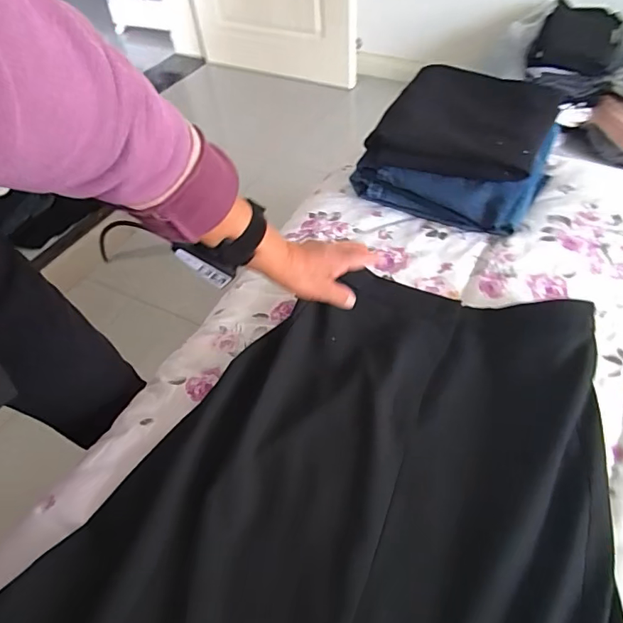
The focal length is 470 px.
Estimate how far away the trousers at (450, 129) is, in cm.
75.9
